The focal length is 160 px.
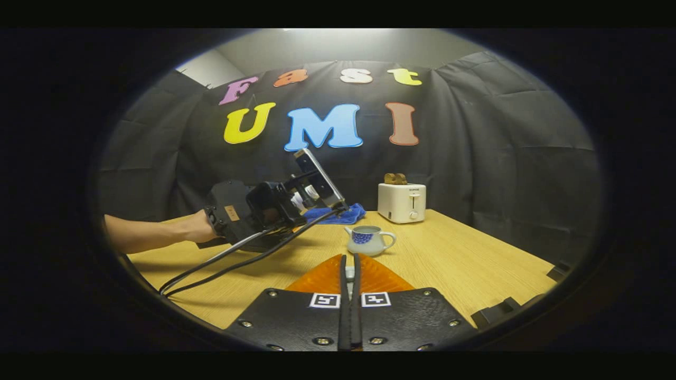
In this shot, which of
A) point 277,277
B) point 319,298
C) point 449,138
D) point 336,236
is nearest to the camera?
point 319,298

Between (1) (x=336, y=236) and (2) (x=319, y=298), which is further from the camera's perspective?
(1) (x=336, y=236)

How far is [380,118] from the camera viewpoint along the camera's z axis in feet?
2.217

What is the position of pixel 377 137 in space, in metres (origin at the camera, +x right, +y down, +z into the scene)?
(0.191, -0.358, 0.697)

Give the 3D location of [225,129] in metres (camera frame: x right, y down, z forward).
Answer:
(-0.656, -0.484, 0.634)

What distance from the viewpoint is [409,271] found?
0.249 metres

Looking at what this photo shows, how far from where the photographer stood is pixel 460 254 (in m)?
0.265

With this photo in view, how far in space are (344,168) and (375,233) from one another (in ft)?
1.544

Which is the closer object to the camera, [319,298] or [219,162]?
[319,298]

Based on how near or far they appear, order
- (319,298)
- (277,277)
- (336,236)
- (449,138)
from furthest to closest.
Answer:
1. (449,138)
2. (336,236)
3. (277,277)
4. (319,298)

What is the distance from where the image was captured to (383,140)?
0.700 m

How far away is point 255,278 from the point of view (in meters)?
0.222

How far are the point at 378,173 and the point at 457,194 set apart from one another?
442 millimetres

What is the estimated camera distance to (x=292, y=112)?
26.17 inches

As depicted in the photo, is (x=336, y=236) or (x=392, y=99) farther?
(x=392, y=99)

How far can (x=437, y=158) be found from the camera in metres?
0.697

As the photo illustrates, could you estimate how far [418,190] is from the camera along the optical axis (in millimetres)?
522

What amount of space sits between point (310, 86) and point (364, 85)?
30.4 cm

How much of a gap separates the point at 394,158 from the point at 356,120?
28.2cm

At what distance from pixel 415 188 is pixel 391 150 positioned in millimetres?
297

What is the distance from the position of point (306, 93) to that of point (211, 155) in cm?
67.0

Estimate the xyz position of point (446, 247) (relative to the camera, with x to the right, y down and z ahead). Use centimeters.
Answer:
(27.2, 12.9, 31.6)

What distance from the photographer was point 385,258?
1.027 feet
